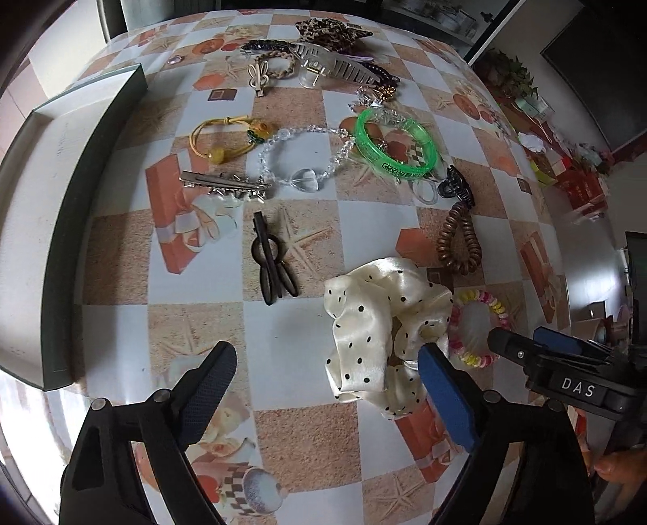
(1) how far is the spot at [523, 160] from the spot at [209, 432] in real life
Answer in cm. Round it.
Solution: About 45 centimeters, straight-line.
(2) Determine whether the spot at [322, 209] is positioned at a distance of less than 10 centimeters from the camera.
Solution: nope
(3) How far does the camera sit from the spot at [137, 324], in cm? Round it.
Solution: Close to 12 centimeters.
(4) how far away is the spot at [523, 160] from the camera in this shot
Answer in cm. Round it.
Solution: Maybe 24 centimeters.
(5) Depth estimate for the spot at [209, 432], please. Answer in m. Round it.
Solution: Around 0.12 meters.
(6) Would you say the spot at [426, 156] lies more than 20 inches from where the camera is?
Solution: nope
